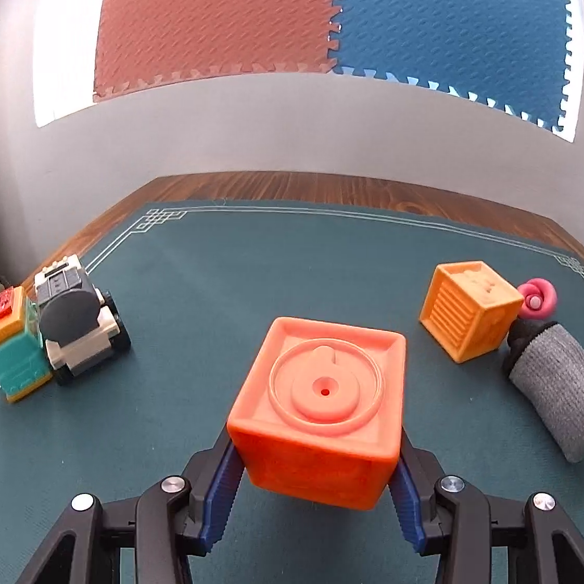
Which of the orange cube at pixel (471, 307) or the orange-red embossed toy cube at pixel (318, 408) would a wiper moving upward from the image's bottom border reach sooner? the orange-red embossed toy cube
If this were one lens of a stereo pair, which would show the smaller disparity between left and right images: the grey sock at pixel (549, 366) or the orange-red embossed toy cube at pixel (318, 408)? the grey sock
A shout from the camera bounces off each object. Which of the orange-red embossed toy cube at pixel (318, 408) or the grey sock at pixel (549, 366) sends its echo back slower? the grey sock
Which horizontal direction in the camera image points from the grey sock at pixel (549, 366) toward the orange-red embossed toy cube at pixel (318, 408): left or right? left
